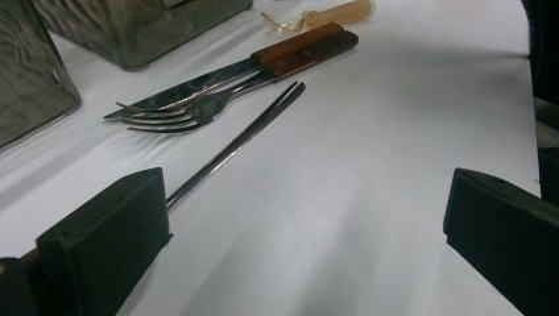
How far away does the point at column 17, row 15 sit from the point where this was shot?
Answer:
Roughly 12.4 cm.
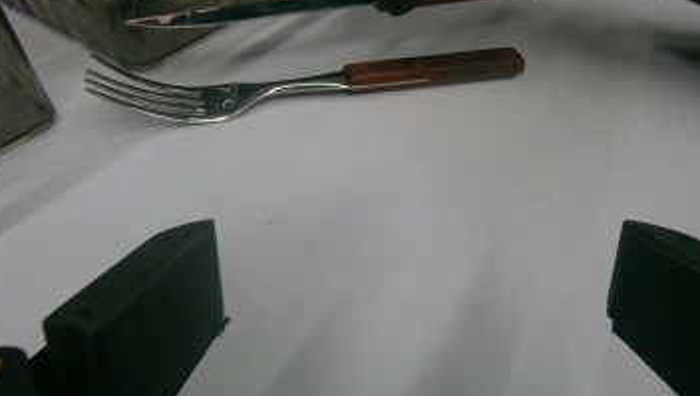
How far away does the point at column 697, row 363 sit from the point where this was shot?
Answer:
Roughly 6.3 cm.
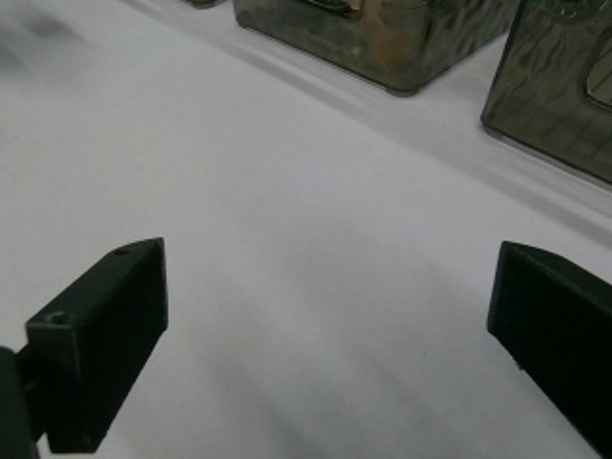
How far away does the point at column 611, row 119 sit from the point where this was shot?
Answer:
Roughly 16.1 cm.
